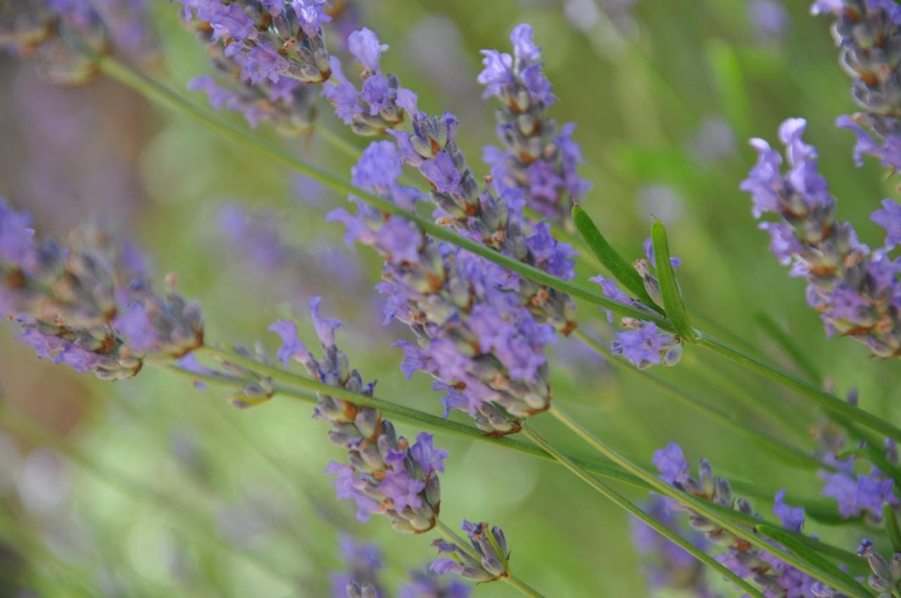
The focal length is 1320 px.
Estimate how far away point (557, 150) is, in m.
0.190
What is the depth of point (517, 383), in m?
0.155
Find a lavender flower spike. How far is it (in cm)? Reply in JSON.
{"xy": [453, 309], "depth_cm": 15.3}
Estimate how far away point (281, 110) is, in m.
0.202
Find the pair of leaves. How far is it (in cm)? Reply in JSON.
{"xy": [635, 277], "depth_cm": 16.3}
